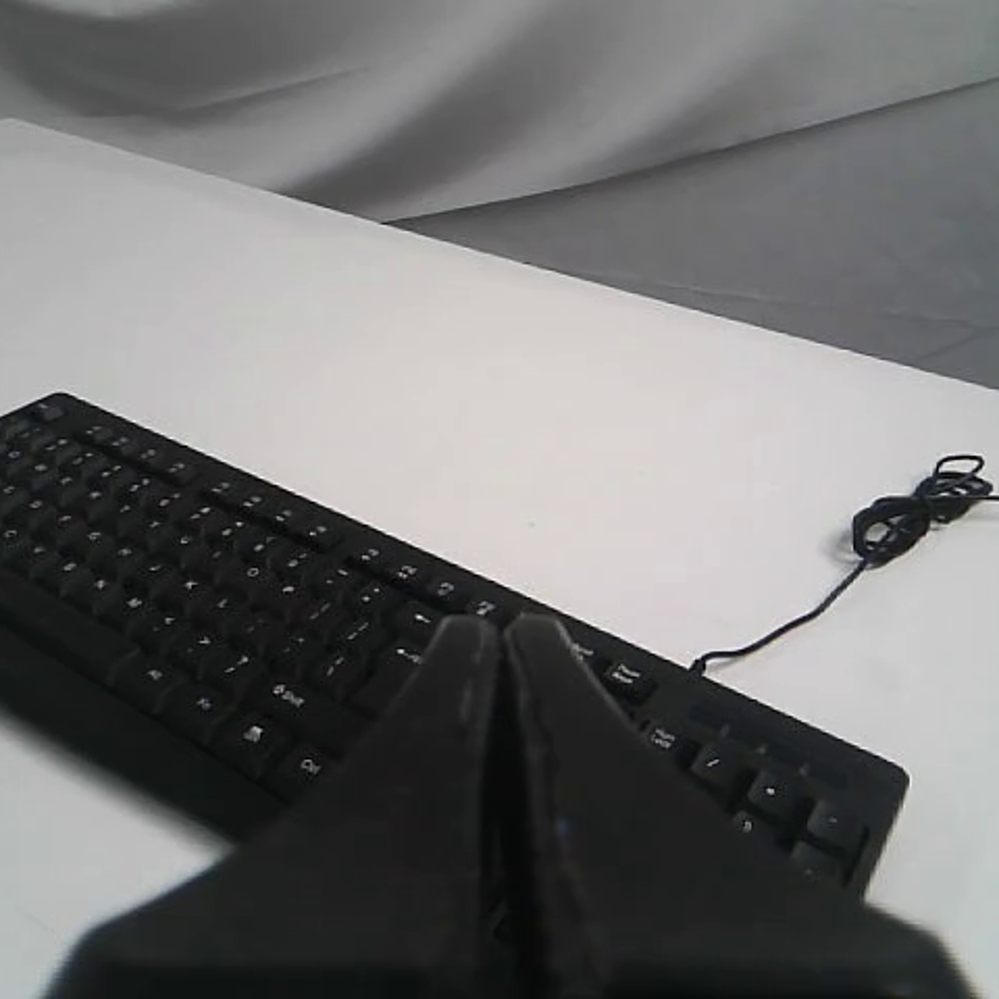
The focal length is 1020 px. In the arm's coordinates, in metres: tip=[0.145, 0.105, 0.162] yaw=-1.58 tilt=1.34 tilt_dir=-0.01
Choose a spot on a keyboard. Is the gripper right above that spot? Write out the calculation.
Keyboard: pixel (177, 585)
Where the gripper would land: below the image
Offset right in the image ≈ -0.111 m
Offset up in the image ≈ 0.221 m
Image right, in the arm's axes = (cos(yaw), sin(yaw)) = (cos(-1.58), sin(-1.58)) = (-0.009, -1.000)
Image up, in the arm's axes = (-sin(yaw), cos(yaw)) = (1.000, -0.009)
Move = offset right * image right + offset up * image up = -0.111 * (-0.009, -1.000) + 0.221 * (1.000, -0.009) = (0.222, 0.109) m
New position = tip + move = (0.145, 0.105) + (0.222, 0.109) = (0.367, 0.214) m
Distance to move = sqrt(0.222^2 + 0.109^2) = 0.247 m
Lined up (within 0.02 m)? 0.247 >= 0.02, so no
